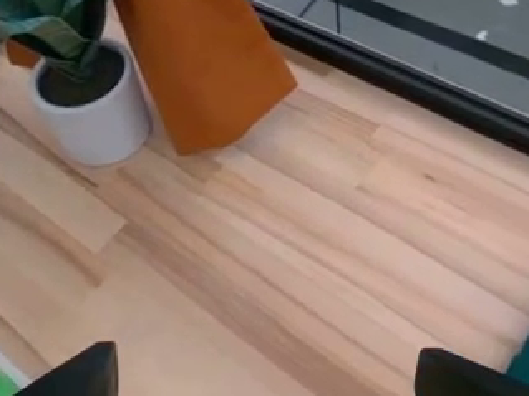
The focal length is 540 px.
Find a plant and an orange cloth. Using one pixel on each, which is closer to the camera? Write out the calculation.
Plant: pixel (60, 2), depth: about 39.4 cm
Orange cloth: pixel (214, 72), depth: about 44.7 cm
Depths: 39.4 < 44.7
Closer: plant
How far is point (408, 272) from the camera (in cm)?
42.7
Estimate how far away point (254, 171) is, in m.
0.492
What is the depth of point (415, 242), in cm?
43.8
